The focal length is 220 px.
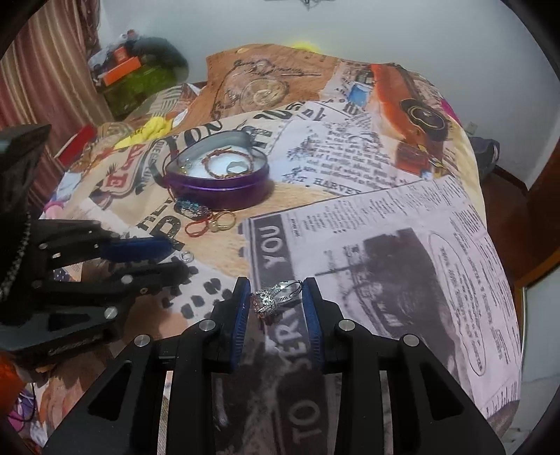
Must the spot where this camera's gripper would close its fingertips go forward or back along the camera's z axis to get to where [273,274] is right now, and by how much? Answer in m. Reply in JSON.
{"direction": "forward", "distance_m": 0.020}

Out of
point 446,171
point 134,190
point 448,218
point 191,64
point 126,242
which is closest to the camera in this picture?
point 126,242

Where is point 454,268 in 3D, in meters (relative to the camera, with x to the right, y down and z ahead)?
(0.151, 0.031, 0.131)

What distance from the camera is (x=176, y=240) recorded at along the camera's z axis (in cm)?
17.1

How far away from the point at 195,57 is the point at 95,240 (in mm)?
1697

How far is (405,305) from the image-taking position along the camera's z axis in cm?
12.4

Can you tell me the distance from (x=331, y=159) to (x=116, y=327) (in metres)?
0.239

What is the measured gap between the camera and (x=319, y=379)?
0.089 meters

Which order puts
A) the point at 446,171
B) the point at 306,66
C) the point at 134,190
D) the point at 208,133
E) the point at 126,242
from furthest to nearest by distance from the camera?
the point at 306,66 > the point at 208,133 > the point at 134,190 > the point at 446,171 > the point at 126,242

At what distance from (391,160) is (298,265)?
173mm

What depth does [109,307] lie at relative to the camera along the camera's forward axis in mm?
82

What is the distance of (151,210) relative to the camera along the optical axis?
0.687 ft

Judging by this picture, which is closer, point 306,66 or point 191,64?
point 306,66

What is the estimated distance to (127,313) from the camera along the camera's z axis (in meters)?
0.090

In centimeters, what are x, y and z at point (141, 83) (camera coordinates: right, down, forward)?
(-91.1, -102.3, 102.3)

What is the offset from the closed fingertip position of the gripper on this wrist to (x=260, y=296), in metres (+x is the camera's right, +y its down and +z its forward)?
(-0.009, 0.005, 0.004)

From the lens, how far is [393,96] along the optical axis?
439 mm

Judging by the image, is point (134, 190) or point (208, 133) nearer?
point (134, 190)

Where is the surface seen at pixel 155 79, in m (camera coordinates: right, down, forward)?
(-0.854, -1.107, 1.115)

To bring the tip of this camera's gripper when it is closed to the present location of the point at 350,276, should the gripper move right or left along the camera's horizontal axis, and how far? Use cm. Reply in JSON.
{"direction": "right", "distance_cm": 5.3}

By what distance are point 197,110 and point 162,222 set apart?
493 millimetres

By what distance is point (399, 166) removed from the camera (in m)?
0.211

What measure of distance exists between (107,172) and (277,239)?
323 mm

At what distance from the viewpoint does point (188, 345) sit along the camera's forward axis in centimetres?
6.5

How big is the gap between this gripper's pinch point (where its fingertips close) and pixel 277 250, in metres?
0.039

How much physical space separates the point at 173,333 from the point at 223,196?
0.116 m
